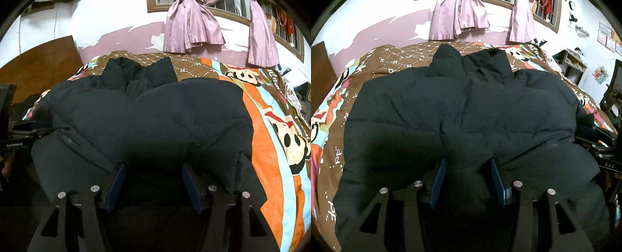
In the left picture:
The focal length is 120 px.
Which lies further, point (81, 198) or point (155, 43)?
point (155, 43)

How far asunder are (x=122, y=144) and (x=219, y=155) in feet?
0.306

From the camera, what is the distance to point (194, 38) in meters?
0.689

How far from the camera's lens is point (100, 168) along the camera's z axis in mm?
108

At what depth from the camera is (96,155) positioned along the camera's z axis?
11.4 cm

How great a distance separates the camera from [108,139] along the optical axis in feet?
0.387

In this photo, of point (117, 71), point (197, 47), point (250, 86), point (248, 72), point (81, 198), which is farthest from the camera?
point (197, 47)

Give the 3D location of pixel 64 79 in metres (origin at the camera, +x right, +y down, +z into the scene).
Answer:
(-0.896, -0.486, 0.877)

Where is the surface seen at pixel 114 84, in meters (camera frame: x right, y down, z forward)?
(-0.111, -0.116, 0.302)

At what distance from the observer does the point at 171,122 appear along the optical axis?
0.125 meters

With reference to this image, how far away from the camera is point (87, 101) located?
0.156 metres

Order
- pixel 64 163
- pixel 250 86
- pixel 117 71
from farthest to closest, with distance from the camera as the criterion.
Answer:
1. pixel 250 86
2. pixel 117 71
3. pixel 64 163

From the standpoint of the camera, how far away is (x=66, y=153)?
4.32 inches

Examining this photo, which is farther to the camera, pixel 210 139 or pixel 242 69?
pixel 242 69

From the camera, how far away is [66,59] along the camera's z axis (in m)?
0.828

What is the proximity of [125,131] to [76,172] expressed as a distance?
0.223 ft

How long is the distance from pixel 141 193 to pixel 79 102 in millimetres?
159

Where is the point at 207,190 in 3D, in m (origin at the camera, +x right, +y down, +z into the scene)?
(0.034, 0.041, 0.065)

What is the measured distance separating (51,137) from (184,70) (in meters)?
0.397

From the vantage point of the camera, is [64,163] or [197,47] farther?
[197,47]

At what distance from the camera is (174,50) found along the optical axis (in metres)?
0.835

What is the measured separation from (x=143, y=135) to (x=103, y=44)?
129.3 centimetres

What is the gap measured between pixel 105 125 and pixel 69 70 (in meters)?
1.293
